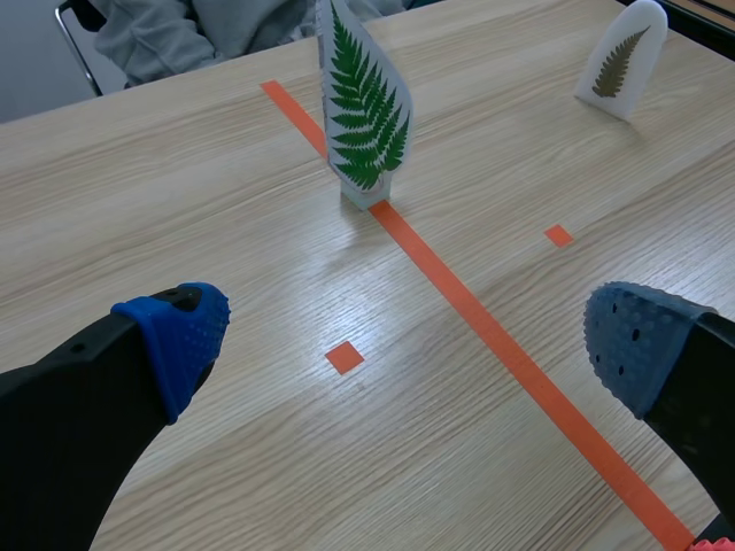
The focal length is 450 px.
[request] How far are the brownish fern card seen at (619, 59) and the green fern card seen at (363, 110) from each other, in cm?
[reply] 28.4
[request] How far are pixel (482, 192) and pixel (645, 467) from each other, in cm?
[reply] 23.6
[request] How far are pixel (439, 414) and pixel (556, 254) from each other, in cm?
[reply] 16.5
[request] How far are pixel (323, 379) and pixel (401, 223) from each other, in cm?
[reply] 14.5
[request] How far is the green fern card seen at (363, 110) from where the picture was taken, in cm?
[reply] 29.7
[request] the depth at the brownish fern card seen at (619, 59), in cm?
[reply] 41.8
